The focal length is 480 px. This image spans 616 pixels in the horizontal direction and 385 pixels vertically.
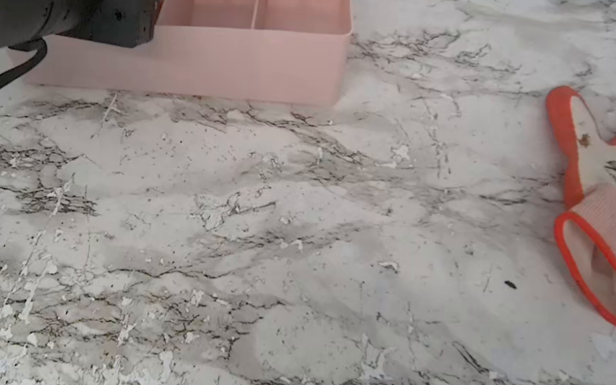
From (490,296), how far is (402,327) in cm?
6.1

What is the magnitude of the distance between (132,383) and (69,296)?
73 mm

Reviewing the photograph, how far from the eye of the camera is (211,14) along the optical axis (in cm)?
45.4

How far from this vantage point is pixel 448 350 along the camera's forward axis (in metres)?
0.32

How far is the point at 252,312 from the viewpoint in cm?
31.6

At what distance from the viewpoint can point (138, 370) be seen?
28.6 cm

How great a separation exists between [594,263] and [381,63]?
0.21 meters

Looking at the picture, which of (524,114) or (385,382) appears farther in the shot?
(524,114)

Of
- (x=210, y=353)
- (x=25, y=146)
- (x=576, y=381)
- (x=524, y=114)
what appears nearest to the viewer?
(x=210, y=353)

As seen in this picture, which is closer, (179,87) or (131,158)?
(131,158)

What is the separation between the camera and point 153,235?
1.099ft

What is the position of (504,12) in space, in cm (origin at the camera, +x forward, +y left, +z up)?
(49.6, -16.9, 15.2)

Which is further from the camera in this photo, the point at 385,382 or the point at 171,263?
the point at 171,263

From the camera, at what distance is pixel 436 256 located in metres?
0.35

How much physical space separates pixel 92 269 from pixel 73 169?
0.285 feet

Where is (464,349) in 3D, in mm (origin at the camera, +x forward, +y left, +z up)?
(323, -90, -90)

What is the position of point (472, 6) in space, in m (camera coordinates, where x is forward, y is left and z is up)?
(0.498, -0.143, 0.160)

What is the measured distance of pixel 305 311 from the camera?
322mm

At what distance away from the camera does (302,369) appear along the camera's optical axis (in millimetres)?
301

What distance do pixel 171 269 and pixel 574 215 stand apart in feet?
0.80

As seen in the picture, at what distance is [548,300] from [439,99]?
165mm

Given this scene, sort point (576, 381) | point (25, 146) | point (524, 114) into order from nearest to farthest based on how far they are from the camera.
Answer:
point (576, 381), point (25, 146), point (524, 114)

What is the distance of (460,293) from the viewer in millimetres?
343
